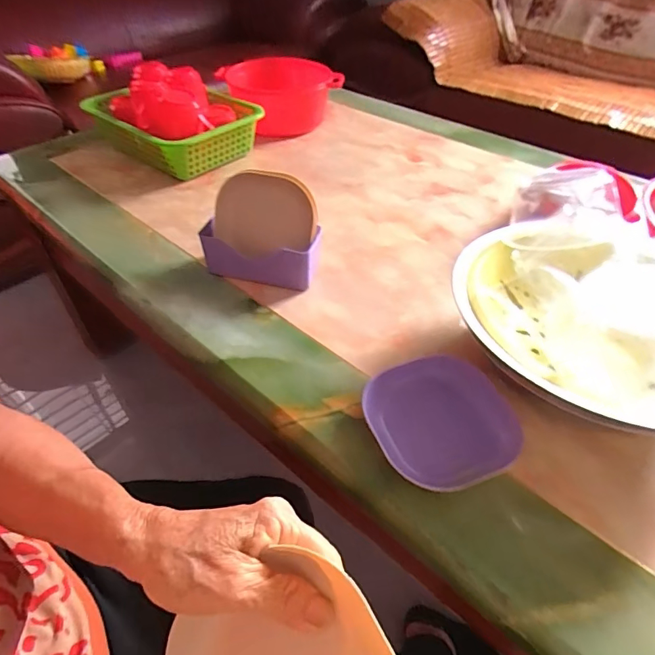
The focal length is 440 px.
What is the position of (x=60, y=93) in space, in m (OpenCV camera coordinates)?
(-0.831, -0.730, 1.356)

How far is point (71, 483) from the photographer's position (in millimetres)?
267

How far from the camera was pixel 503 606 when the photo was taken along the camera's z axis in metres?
0.324

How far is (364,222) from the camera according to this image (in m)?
0.673

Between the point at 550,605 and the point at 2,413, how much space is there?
1.353 feet

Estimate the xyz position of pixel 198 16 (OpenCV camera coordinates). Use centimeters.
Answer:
(-49.9, -120.6, 168.9)

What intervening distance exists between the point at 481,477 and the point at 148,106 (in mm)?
756

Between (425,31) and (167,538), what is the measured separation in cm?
168.6

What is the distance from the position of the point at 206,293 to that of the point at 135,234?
205mm

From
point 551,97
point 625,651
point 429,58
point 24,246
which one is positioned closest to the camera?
point 625,651

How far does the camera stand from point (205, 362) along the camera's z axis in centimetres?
48.7

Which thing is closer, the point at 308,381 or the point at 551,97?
the point at 308,381

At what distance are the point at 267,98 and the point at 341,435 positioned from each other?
70.2 centimetres

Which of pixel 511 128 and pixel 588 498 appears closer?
pixel 588 498

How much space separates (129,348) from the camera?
107.7 centimetres

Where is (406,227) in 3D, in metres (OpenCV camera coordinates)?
(0.119, -0.153, 0.667)

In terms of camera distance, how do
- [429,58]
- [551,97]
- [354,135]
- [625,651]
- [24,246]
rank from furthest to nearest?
1. [429,58]
2. [551,97]
3. [24,246]
4. [354,135]
5. [625,651]

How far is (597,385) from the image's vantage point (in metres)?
0.437

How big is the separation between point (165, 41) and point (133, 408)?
1.527 m

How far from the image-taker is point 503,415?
411 millimetres

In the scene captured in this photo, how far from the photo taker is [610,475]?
0.389m

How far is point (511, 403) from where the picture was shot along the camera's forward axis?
422 millimetres
